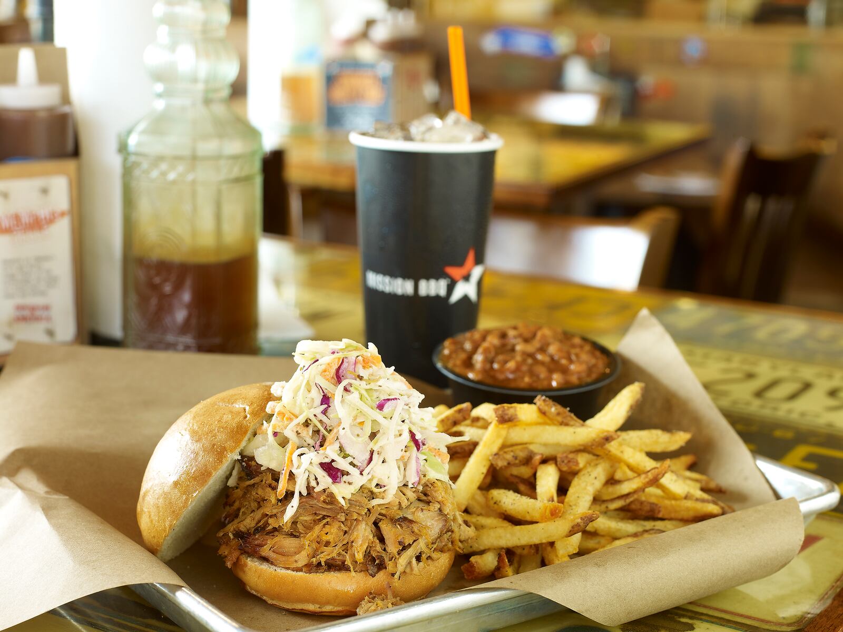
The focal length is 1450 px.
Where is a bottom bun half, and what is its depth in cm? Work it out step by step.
Pixel: (334, 584)
Edge pixels: (246, 585), (447, 574)
Size in pixels = √((447 − 246)² + (585 − 574)²) = 201 px
Real size ≈ 9.3 cm
Distance from the camera = focal length × real size ÷ size in pixels = 1450 × 9.3 ÷ 201 = 67.1 cm
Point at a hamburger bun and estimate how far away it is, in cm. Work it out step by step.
Pixel: (203, 492)
Edge pixels: (158, 444), (408, 601)
Size in pixels = √((408 − 158)² + (601 − 444)²) = 295 px
Real size ≈ 14.0 cm
Distance from the camera = focal length × real size ÷ size in pixels = 1450 × 14.0 ÷ 295 = 68.8 cm
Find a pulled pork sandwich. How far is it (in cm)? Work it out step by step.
Pixel: (312, 484)
Edge pixels: (147, 468), (453, 501)
Size in pixels = √((453 − 147)² + (501 − 468)²) = 308 px
Real size ≈ 14.4 cm
Distance from the camera = focal length × real size ÷ size in pixels = 1450 × 14.4 ÷ 308 = 67.8 cm
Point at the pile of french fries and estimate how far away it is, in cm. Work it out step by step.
Pixel: (565, 481)
Edge pixels: (451, 479), (722, 489)
Size in pixels = √((722 − 451)² + (489 − 479)²) = 271 px
Real size ≈ 14.0 cm
Distance from the camera = focal length × real size ÷ size in pixels = 1450 × 14.0 ÷ 271 = 74.9 cm
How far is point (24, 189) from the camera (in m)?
0.905
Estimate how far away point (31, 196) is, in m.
0.910
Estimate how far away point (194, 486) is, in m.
0.682
